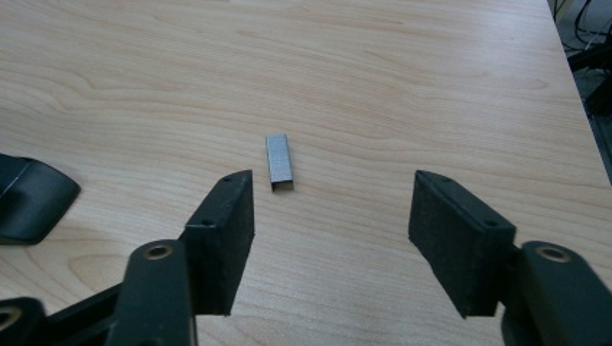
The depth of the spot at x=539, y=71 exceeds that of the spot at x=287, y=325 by 11.0 cm.
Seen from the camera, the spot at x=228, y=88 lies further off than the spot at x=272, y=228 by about 7.0 cm.
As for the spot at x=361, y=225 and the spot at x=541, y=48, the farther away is the spot at x=541, y=48.
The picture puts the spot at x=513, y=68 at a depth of 25.0 cm.
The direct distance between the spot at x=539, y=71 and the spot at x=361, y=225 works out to 20.7 cm.
